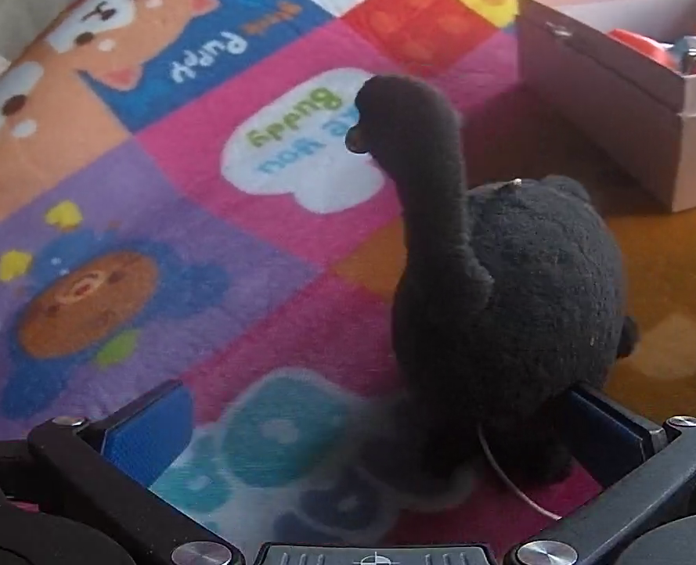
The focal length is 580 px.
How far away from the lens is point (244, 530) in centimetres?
17.2

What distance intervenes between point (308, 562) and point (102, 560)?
2.5 centimetres

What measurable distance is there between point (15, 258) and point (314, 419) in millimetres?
229

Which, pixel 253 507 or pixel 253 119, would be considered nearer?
pixel 253 507

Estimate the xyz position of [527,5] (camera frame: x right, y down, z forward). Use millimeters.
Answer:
(119, -184, 347)

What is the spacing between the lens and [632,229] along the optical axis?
246mm

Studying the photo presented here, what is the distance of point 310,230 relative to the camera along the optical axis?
0.301 meters

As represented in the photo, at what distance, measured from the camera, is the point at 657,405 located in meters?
0.175

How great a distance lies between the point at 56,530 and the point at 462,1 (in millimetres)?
503

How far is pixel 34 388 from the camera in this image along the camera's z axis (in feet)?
0.793

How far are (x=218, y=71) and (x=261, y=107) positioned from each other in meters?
0.049

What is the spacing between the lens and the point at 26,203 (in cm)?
33.6

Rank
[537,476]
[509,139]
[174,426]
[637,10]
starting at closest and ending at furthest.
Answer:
[174,426] < [537,476] < [509,139] < [637,10]

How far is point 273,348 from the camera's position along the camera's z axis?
0.237 metres

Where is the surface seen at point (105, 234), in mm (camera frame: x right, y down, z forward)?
(-147, -28, 334)

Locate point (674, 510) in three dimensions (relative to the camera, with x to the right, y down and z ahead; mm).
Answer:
(50, 36, 76)

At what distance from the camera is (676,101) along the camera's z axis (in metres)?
0.220

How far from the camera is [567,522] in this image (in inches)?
2.75

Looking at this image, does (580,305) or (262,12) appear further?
(262,12)

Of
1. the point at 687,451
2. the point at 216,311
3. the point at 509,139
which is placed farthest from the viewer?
the point at 509,139

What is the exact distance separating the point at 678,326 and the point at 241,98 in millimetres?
325

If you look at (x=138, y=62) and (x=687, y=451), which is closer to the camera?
(x=687, y=451)
